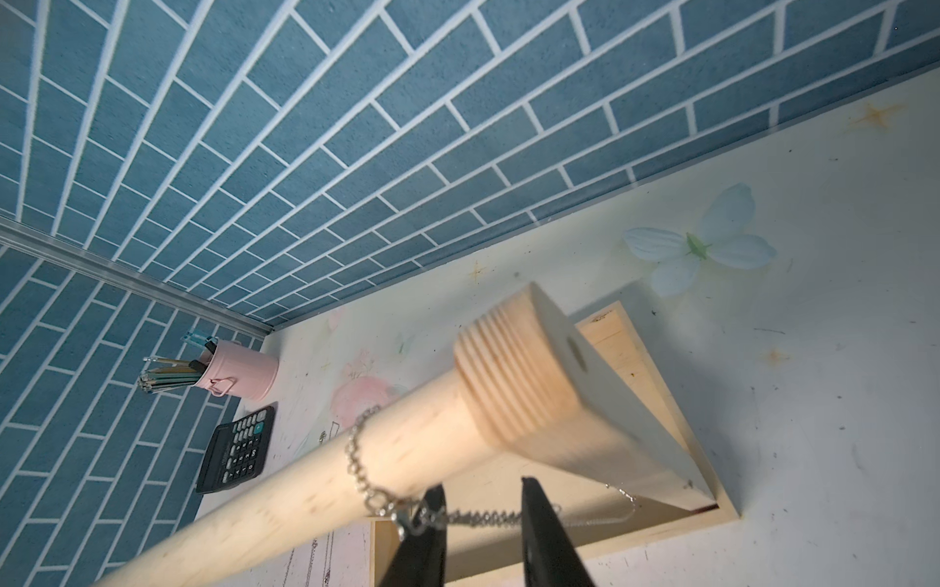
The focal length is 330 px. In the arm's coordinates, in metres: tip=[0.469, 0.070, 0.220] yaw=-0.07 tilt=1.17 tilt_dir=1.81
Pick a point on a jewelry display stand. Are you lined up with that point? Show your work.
Jewelry display stand: pixel (284, 488)
Going straight down, the gripper lands at: (476, 492)
Gap right in the image ≈ -0.023 m
Gap up in the image ≈ -0.003 m
Image right, in the arm's axes = (cos(yaw), sin(yaw)) = (cos(-0.07), sin(-0.07)) = (0.998, -0.070)
Image up, in the arm's axes = (-sin(yaw), cos(yaw)) = (0.070, 0.998)
Move = gap right × image right + gap up × image up = -0.023 × (0.998, -0.070) + (-0.003) × (0.070, 0.998) = (-0.023, -0.001) m
Target = tip + move = (0.469, 0.070) + (-0.023, -0.001) = (0.446, 0.069) m
Length of the move = √((-0.023)² + (-0.001)²) = 0.023 m
Lined up (within 0.02 m)? 0.023 ≥ 0.02, so no
